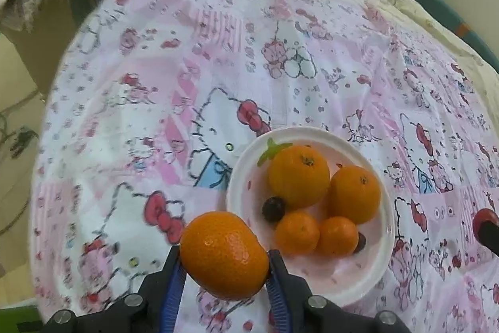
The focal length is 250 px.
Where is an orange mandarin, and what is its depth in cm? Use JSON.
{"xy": [223, 255], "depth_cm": 9.3}
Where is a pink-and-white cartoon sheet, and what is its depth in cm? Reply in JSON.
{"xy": [183, 70], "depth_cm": 27.1}
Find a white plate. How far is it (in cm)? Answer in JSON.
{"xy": [243, 185], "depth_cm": 23.6}
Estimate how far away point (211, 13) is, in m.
0.327
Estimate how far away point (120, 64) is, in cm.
26.7
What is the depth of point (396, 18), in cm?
57.1
